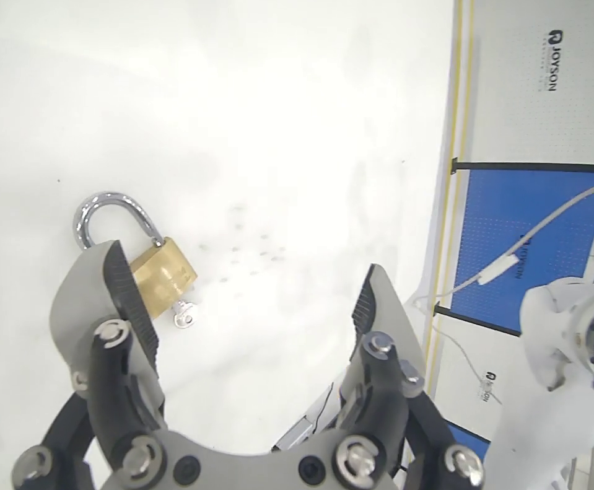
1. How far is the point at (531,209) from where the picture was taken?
248.6 cm
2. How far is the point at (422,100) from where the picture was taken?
43.2 cm
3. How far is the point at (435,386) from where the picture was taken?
352.5 cm
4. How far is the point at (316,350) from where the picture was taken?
36.8 cm
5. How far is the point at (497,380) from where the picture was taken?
301.3 cm
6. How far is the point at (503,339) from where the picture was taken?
290.3 cm
